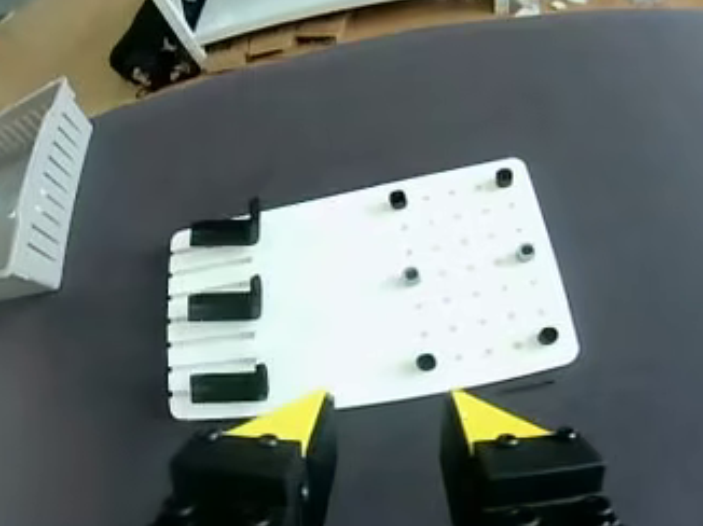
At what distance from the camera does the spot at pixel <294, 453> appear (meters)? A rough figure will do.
about 0.08 m
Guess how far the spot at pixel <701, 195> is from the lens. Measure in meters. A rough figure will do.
about 0.28 m
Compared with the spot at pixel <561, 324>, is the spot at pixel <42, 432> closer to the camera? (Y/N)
N
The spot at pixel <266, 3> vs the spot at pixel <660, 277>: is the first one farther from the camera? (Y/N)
Y
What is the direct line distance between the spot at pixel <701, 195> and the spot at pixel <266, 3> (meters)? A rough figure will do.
about 1.57 m
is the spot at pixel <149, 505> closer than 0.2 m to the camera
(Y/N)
N
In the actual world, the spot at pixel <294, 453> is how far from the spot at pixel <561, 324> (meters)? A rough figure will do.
about 0.25 m
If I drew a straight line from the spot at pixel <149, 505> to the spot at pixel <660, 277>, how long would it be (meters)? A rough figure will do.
about 0.43 m
